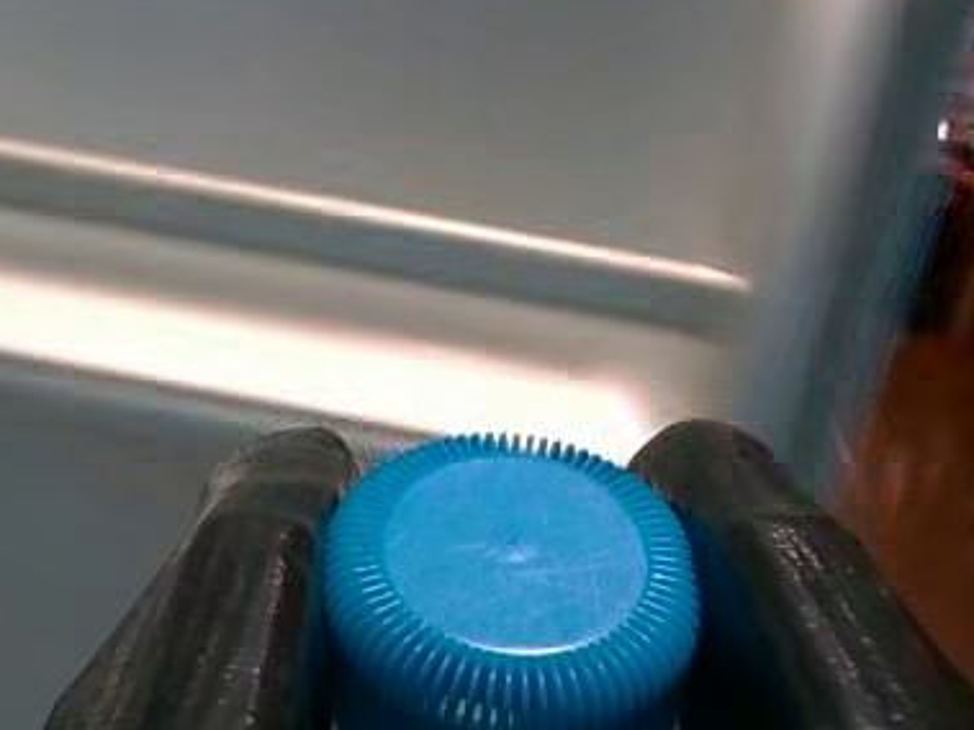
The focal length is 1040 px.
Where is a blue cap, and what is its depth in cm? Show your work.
Position in the image: (510, 582)
Edges: (332, 632), (695, 632)
Apparent span = 695 − 332 = 363 px
Actual span ≈ 2.6 cm
Distance from the camera = focal length × actual span / apparent span = 1040 × 2.6 / 363 = 7.4 cm
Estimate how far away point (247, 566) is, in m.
0.071
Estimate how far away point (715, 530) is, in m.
0.077
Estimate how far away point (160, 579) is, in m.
0.072
